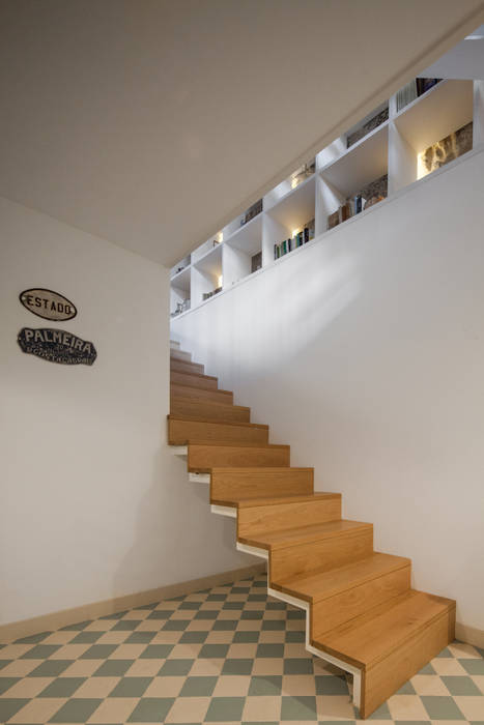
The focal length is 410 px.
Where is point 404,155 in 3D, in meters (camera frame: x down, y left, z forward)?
(-1.46, -1.15, 2.86)

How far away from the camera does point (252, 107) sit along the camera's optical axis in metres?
1.72

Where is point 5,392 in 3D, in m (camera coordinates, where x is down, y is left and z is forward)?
(0.16, 1.28, 2.19)

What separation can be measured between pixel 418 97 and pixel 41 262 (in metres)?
2.65

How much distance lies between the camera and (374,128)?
328 centimetres

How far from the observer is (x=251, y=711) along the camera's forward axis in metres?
1.57

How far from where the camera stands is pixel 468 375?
7.34 ft

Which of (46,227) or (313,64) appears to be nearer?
(313,64)

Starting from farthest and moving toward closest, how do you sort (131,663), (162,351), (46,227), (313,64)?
(162,351) > (46,227) > (131,663) > (313,64)

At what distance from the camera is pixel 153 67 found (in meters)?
1.53

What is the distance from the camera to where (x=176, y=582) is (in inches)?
110

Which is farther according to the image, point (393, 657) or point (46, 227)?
point (46, 227)

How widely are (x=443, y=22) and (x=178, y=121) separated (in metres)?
1.05

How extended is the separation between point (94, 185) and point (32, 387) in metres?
1.17

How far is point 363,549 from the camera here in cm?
248

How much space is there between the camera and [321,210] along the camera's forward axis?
3406mm

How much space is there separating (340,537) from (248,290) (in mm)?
2490

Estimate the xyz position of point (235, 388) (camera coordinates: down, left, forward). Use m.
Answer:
(0.26, 0.06, 4.04)

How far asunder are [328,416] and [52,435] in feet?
6.18

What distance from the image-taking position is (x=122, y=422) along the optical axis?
2648 millimetres

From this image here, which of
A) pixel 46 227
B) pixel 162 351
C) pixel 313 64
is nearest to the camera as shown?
pixel 313 64

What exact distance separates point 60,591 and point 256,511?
1.18 meters

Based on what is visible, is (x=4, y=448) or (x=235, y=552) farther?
(x=235, y=552)
